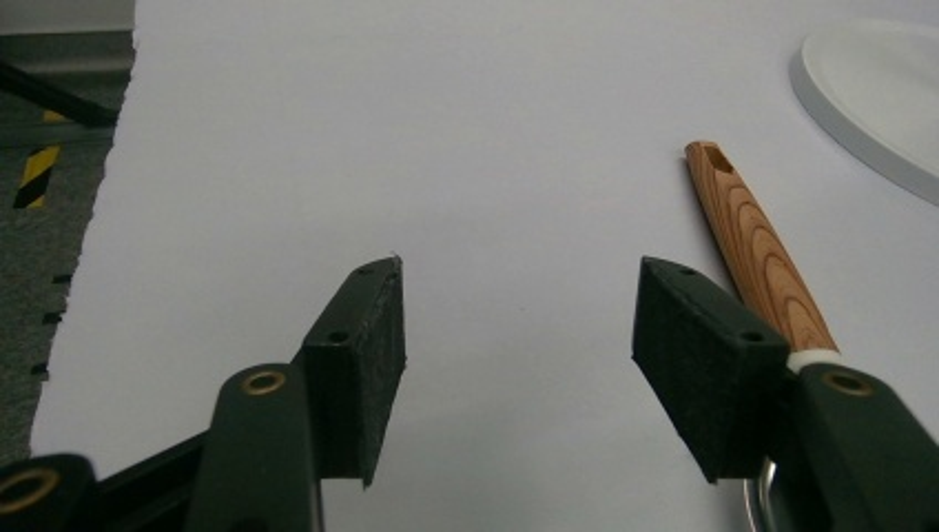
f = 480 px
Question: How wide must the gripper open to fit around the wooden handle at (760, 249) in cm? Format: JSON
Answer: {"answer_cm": 2.1}

